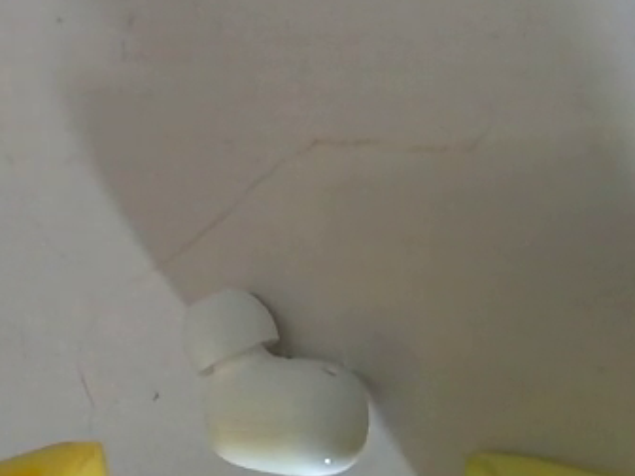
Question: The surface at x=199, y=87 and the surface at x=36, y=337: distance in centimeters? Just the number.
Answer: 5.8

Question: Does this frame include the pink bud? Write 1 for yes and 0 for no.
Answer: 0

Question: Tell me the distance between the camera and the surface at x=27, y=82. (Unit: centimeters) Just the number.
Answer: 10.9

